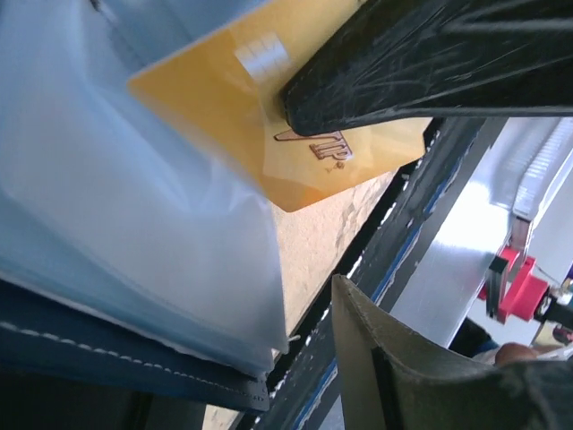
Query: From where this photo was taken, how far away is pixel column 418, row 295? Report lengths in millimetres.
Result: The camera is 397 millimetres from pixel column 418, row 295.
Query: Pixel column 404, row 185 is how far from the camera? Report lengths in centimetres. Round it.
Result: Estimated at 27 centimetres.
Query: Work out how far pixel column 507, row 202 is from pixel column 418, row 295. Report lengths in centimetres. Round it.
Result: Approximately 29 centimetres.
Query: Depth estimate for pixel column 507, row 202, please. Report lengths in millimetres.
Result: 579 millimetres.
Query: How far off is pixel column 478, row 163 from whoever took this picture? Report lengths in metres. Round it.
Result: The depth is 0.38 metres.
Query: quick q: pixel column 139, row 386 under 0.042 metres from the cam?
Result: No.
